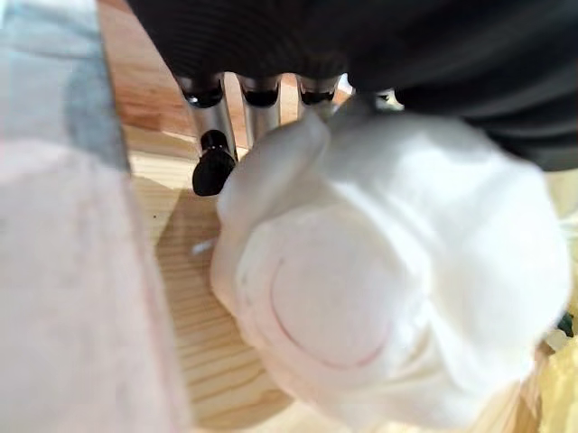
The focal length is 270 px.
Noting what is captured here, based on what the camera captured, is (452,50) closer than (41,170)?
Yes

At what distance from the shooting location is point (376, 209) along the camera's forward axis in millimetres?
68

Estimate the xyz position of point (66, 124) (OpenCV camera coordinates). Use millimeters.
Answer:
(-74, -32, 86)

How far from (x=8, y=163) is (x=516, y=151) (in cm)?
13.3

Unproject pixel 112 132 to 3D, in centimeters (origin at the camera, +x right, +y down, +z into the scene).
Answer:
(-6.4, -3.2, 9.4)

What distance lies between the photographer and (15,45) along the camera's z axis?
9.2 cm

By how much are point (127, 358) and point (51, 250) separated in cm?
4.5

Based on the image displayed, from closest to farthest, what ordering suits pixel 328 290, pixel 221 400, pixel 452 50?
pixel 452 50, pixel 328 290, pixel 221 400

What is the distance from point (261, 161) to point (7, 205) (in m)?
0.066

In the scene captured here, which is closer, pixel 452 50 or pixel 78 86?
pixel 452 50

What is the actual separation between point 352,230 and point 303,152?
30 millimetres

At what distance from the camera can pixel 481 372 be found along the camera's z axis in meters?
0.069

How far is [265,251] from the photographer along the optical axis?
0.082 m

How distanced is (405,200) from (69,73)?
12.3 cm

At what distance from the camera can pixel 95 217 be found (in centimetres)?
7.6

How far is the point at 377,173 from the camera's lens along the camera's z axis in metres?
0.070

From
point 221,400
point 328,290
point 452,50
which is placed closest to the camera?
point 452,50

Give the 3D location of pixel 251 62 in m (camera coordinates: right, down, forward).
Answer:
(-0.013, -0.046, 0.078)

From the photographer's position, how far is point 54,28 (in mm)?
101

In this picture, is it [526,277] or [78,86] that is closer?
[526,277]

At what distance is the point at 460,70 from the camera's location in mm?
55

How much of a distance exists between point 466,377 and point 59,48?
0.171m

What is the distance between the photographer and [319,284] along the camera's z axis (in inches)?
2.98
